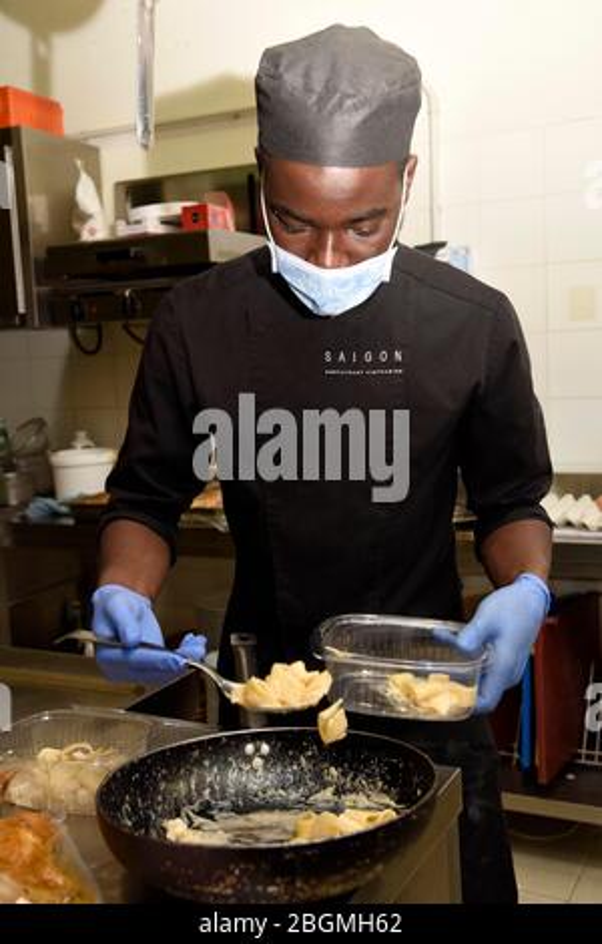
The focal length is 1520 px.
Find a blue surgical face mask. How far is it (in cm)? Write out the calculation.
Position in the image: (334, 280)
Endpoints: (271, 270), (392, 264)
Apparent size = sqrt((392 - 271)^2 + (270 - 264)^2) = 121 px
Physical size: about 14.1 cm
Distance from the camera = focal length * physical size / apparent size = 1520 * 14.1 / 121 = 177.1 cm
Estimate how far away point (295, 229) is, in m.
1.733
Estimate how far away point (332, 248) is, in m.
1.726
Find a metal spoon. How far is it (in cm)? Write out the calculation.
Position in the image: (191, 663)
Endpoints: (65, 633), (297, 710)
Apparent size = sqrt((297 - 65)^2 + (710 - 633)^2) = 244 px
Physical size: about 25.4 cm
Distance from the camera = focal length * physical size / apparent size = 1520 * 25.4 / 244 = 158.2 cm
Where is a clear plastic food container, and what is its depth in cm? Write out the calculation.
Position in the image: (400, 665)
Endpoints: (314, 645), (476, 685)
Apparent size = sqrt((476 - 314)^2 + (685 - 645)^2) = 167 px
Physical size: about 17.7 cm
Distance from the camera = focal length * physical size / apparent size = 1520 * 17.7 / 167 = 161.1 cm
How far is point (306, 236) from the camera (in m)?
1.735
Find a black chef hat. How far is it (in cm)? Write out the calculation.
Position in the image: (338, 99)
Endpoints: (257, 101), (418, 97)
Apparent size = sqrt((418 - 257)^2 + (101 - 97)^2) = 161 px
Physical size: about 18.4 cm
Distance from the camera = focal length * physical size / apparent size = 1520 * 18.4 / 161 = 173.7 cm
